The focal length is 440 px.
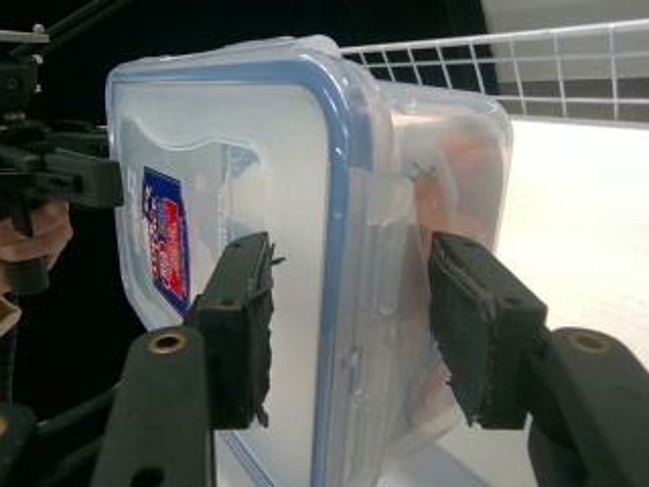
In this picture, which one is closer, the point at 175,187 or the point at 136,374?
the point at 136,374

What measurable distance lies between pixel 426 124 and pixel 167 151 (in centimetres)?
13.5

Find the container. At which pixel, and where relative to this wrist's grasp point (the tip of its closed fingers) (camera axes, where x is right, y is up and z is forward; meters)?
[291,203], offset (-0.014, 0.016, -0.008)

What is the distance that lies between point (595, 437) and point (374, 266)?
0.047 metres

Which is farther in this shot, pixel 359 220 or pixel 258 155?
pixel 258 155

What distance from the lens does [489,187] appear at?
12.5 centimetres

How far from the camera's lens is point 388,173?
0.086 meters

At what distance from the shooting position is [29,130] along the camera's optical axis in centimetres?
26.0

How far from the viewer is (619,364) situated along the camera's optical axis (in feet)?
0.207

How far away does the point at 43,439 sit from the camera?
5.5cm

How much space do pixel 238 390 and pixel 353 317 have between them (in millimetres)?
28

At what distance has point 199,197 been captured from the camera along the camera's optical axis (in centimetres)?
17.6

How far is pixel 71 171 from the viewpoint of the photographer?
208mm

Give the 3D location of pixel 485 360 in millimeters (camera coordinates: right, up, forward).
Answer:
(27, -19, 74)

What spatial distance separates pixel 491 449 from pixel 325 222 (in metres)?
0.307

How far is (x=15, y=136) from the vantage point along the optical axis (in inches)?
9.90

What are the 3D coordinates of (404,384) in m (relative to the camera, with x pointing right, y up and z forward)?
(0.020, -0.035, 0.109)
